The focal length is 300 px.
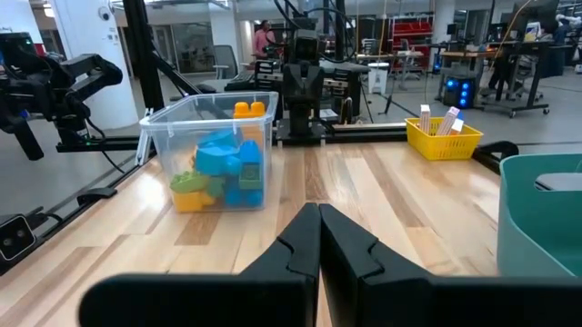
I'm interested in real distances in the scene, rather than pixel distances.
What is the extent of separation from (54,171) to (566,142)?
16.961 ft

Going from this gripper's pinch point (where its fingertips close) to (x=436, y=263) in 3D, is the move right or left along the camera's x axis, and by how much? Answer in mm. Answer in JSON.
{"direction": "right", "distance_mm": 157}

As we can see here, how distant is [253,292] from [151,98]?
78.1 centimetres

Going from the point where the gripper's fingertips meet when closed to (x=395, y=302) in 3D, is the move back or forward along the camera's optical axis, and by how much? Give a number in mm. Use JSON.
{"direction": "back", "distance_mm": 64}

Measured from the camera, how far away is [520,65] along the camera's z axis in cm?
426.9

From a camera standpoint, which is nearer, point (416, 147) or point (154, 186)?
point (154, 186)

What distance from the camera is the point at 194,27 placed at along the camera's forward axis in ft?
15.734

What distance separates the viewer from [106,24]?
10.202ft

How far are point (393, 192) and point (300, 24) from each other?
0.364 meters

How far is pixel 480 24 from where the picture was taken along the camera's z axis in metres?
4.489

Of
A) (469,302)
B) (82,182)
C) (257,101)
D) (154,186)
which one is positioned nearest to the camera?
(469,302)

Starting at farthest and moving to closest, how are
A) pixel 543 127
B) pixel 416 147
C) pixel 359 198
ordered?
pixel 543 127 > pixel 416 147 > pixel 359 198

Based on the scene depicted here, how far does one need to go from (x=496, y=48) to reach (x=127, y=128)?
5.340 meters

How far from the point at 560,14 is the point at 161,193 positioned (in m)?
5.351

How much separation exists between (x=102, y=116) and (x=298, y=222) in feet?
15.471

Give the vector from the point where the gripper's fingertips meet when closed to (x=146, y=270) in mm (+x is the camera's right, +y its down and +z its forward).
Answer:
(-181, 105, 237)

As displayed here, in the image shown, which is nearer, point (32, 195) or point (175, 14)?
point (32, 195)

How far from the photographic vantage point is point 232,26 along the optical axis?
4759 mm

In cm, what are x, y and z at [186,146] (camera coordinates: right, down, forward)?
(-14.6, -2.6, 41.4)

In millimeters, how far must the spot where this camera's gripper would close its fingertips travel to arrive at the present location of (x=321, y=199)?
383

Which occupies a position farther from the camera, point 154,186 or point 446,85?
point 446,85

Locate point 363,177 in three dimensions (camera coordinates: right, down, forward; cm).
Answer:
(13.7, 2.3, 56.1)

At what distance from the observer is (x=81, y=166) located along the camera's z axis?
9.397ft

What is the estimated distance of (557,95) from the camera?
495.5 centimetres

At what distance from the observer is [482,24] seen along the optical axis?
4482mm

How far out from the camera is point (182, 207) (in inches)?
18.19

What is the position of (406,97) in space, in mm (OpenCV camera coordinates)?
(1935, -1134, 4918)
